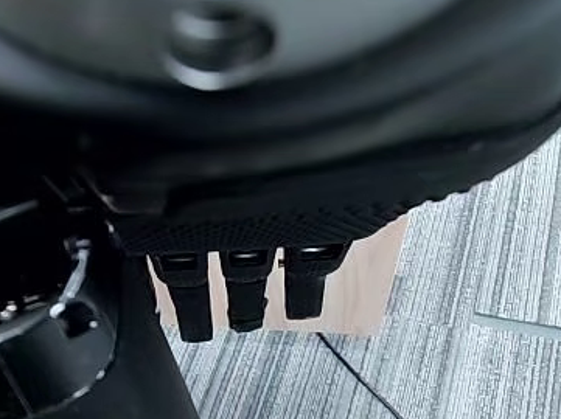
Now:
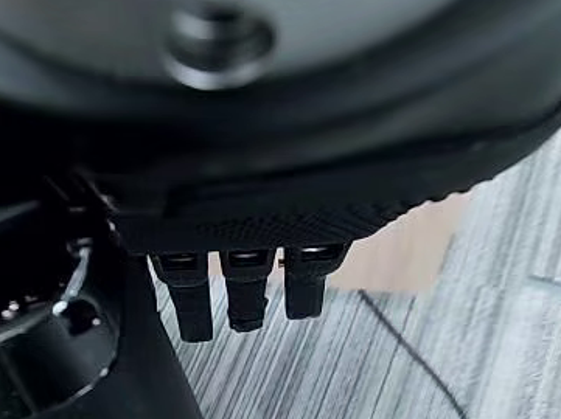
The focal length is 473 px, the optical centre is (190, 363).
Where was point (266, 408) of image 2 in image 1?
out of view
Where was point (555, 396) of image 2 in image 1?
out of view
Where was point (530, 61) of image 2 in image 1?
on the gripper
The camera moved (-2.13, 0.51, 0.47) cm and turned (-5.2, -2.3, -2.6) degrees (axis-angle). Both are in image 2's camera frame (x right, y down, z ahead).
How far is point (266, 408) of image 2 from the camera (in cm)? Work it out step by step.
Match in image 1: out of view, so can't triangulate
Depth ≈ 60.0 cm
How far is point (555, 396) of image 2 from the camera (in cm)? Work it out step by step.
Match in image 1: out of view, so can't triangulate
Depth ≈ 52.8 cm
